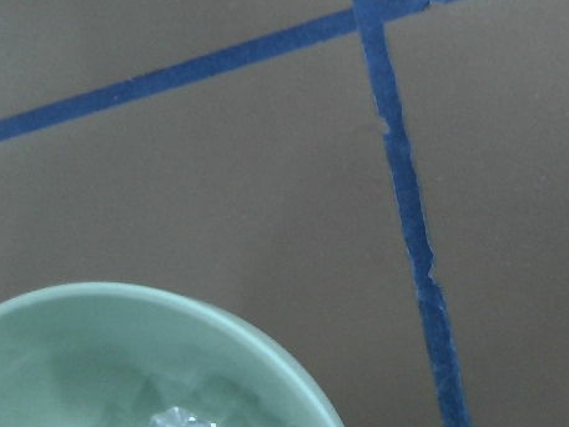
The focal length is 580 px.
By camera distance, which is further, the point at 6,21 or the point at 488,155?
the point at 6,21

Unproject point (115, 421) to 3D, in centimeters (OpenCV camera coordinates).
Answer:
(-5.8, 7.1, 20.0)

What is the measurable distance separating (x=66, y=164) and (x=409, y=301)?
0.162 m

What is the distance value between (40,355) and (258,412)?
0.075 meters

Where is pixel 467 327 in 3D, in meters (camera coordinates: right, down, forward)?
(0.067, 0.042, 0.208)

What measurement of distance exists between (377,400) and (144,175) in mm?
134

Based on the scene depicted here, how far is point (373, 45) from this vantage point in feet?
0.741

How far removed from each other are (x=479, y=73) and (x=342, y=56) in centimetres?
5.3

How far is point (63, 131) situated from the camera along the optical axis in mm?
266

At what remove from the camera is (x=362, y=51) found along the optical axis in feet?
0.745

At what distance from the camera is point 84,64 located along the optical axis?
0.266 metres

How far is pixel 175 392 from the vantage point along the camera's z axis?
0.648 ft

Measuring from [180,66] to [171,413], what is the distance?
141mm

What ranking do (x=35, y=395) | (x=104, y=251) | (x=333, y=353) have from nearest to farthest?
1. (x=35, y=395)
2. (x=333, y=353)
3. (x=104, y=251)

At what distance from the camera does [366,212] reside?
8.75 inches

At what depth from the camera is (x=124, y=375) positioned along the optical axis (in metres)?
0.197

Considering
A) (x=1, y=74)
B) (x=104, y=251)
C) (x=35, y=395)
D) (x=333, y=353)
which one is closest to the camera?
(x=35, y=395)

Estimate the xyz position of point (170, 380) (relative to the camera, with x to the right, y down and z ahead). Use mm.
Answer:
(-38, 56, 197)

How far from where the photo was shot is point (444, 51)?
0.713 feet

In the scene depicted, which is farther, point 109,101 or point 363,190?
point 109,101

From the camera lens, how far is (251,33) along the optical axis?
0.794 ft
